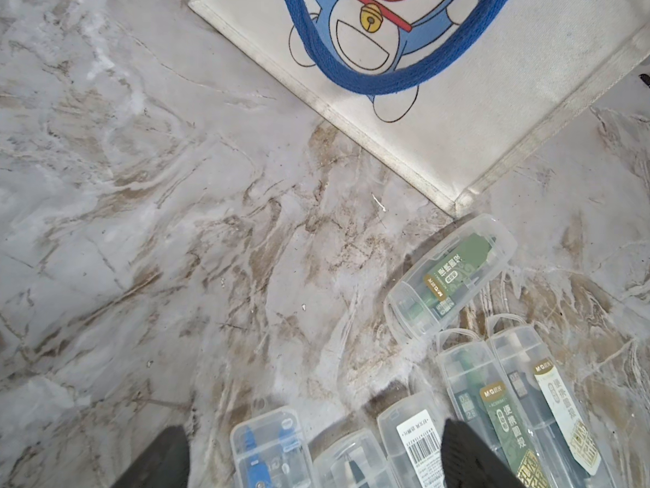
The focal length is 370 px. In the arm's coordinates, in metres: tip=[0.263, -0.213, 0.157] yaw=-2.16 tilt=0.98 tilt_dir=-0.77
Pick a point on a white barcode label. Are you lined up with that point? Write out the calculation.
White barcode label: pixel (418, 433)
Spot straight below the gripper: (258, 444)
Gap right in the picture ≈ 0.100 m
Gap up in the picture ≈ 0.005 m
Picture right, in the arm's axes = (cos(yaw), sin(yaw)) = (cos(-2.16), sin(-2.16)) = (-0.556, -0.831)
Picture up, in the arm's axes = (-sin(yaw), cos(yaw)) = (0.831, -0.556)
Move = gap right × picture right + gap up × picture up = 0.100 × (-0.556, -0.831) + 0.005 × (0.831, -0.556) = (-0.051, -0.086) m
Goal = tip + move = (0.263, -0.213) + (-0.051, -0.086) = (0.212, -0.299) m
Distance to move = √((-0.051)² + (-0.086)²) = 0.100 m
Lined up (within 0.02 m)? 0.100 ≥ 0.02, so no
